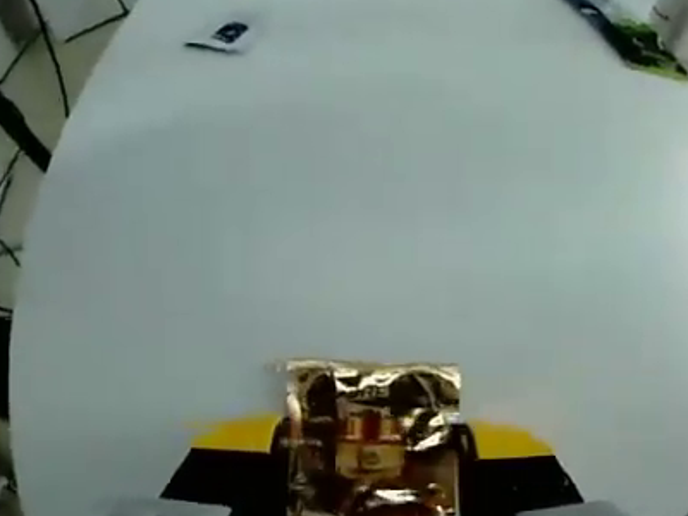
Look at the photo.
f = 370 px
Input: Estimate the real-world distance between the spot at (628, 422) and the spot at (253, 374). Use centimetres.
Output: The distance of the spot at (628, 422) from the spot at (253, 374) is about 15.9 centimeters.
Input: Estimate the real-world distance between the spot at (236, 205) and the spot at (343, 301). Use centimetres.
Output: The distance of the spot at (236, 205) from the spot at (343, 301) is about 6.6 centimeters.
Input: Estimate the real-world distance between the spot at (294, 437) and the spot at (482, 410). Use centimetres.
Output: The distance of the spot at (294, 437) from the spot at (482, 410) is about 6.8 centimeters.
Input: Say which is nearer to the lens: the spot at (224, 305) or the spot at (482, 410).
Output: In the depth comparison of the spot at (224, 305) and the spot at (482, 410), the closer one is the spot at (482, 410).
Input: Is the spot at (236, 205) nearer the camera than the spot at (253, 374), or is it the reverse?
Output: Between the spot at (236, 205) and the spot at (253, 374), the one that comes first in depth is the spot at (253, 374).
